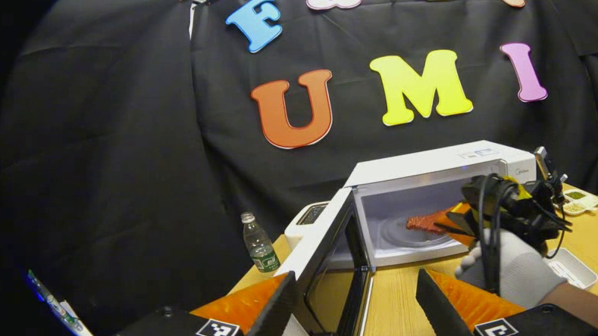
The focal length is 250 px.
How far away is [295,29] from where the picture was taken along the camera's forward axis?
820mm

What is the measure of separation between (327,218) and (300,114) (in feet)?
1.934

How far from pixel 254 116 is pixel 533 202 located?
86.7cm

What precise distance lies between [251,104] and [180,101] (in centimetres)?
29.7

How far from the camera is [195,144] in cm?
87.8

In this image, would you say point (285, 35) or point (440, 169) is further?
point (285, 35)

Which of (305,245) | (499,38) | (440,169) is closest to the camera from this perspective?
(305,245)

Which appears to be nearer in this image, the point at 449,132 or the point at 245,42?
the point at 449,132

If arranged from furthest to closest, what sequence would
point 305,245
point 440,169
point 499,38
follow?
point 499,38, point 440,169, point 305,245

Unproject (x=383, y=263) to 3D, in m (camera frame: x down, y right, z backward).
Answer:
(0.249, 0.180, -0.483)

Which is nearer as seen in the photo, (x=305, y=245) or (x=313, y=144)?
(x=305, y=245)

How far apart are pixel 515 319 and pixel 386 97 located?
0.828 metres

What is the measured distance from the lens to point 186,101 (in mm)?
860

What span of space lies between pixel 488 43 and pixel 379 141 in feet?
2.166

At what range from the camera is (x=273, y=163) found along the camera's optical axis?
87.8 cm

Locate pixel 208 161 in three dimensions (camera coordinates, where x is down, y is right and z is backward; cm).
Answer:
(-2.8, -36.3, -91.4)

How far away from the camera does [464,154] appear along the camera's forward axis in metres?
0.455

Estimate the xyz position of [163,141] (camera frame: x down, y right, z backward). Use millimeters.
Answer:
(-103, -504, -783)

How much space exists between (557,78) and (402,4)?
0.750m

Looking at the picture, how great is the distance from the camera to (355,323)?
304 mm

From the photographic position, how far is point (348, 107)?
0.800m

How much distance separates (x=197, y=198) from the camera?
85.0 cm

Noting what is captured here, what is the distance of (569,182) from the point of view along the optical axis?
1.720 ft
